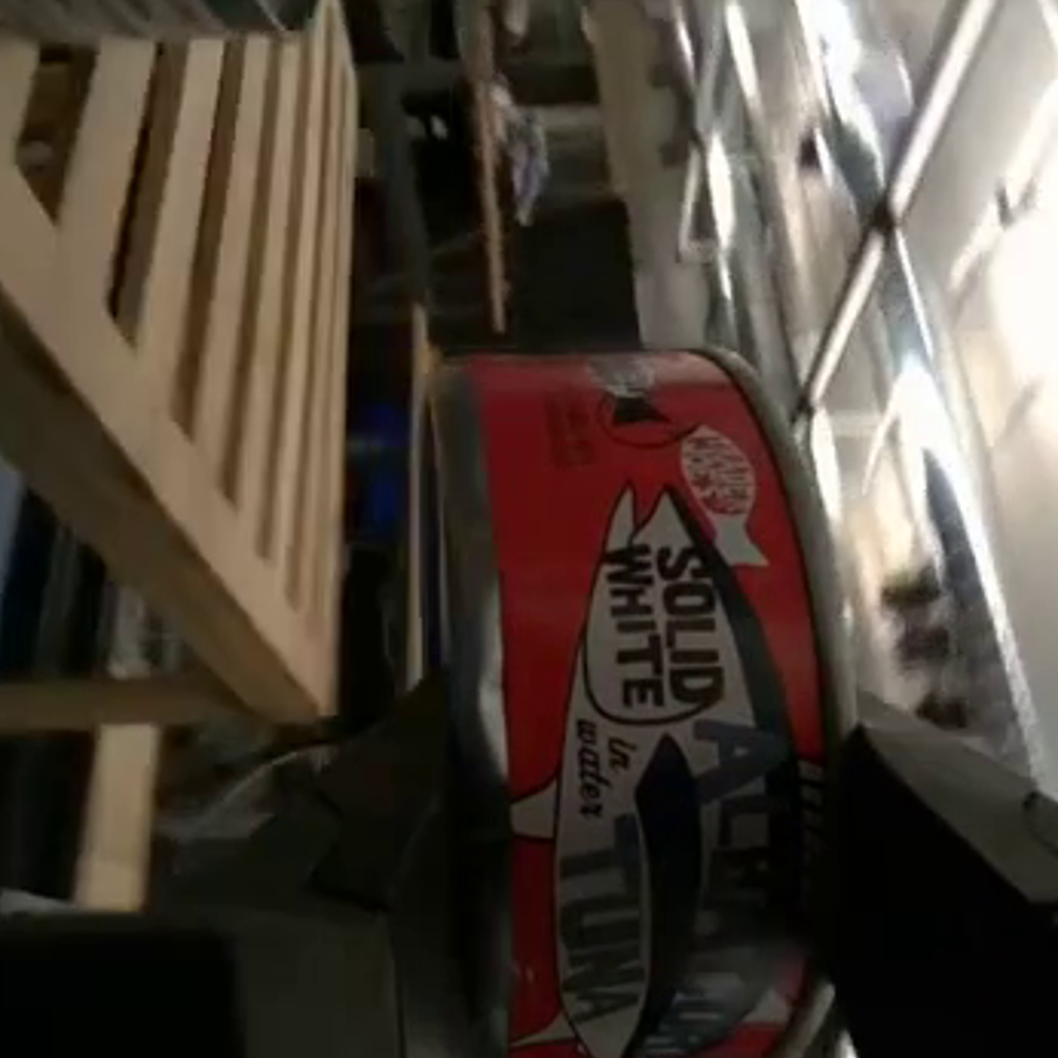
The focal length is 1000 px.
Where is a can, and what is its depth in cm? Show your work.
Pixel: (640, 613)
Edges: (454, 721), (848, 705)
Apparent span = √((848 - 454)² + (721 - 705)²) = 394 px
Real span ≈ 3.4 cm
Distance = focal length × real span / apparent span = 1000 × 3.4 / 394 = 8.6 cm
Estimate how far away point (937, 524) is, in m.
4.174
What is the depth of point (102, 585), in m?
0.495
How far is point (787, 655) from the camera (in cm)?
8.6
